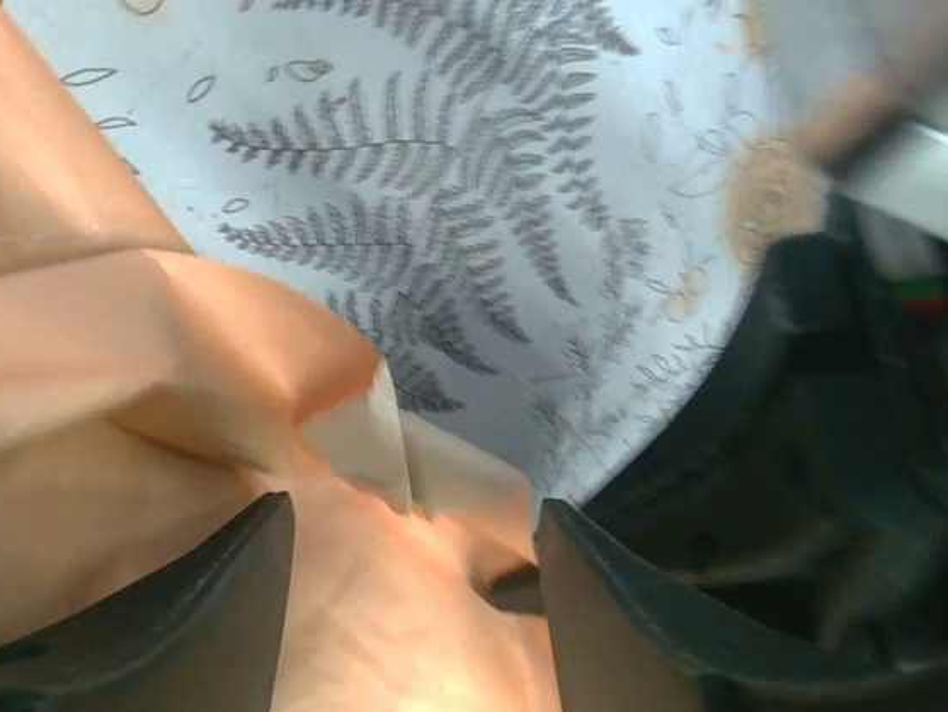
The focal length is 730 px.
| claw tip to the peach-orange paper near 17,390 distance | 7.5 cm. |
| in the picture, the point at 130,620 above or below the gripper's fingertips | Below. |
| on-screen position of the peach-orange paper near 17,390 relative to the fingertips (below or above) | Above. |
